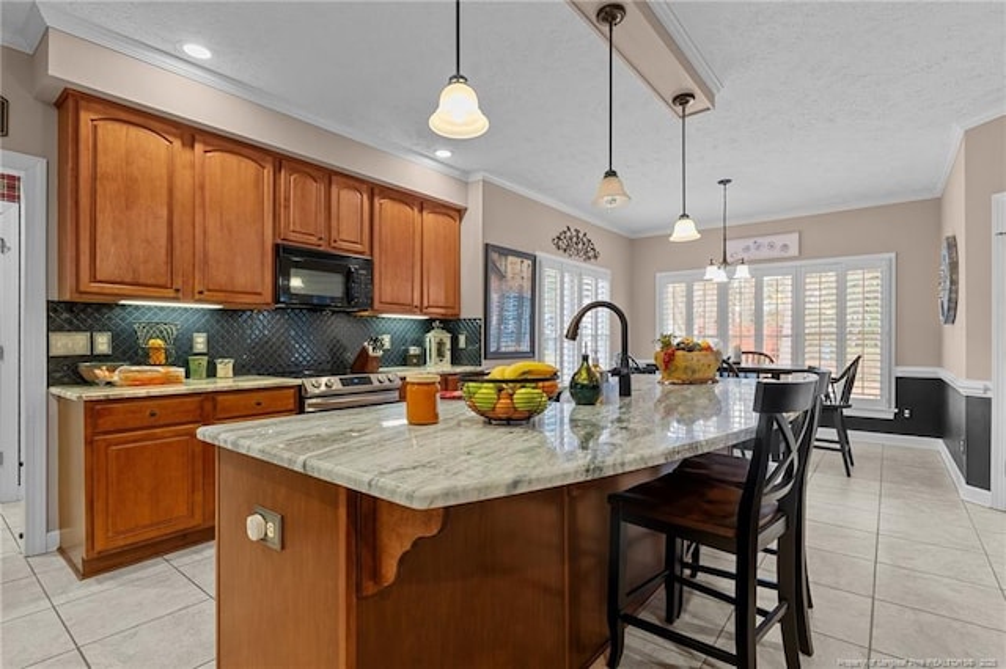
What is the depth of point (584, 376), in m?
1.801
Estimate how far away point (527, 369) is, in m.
1.385
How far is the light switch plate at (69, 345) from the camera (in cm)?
280.1
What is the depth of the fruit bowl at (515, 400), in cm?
134.9
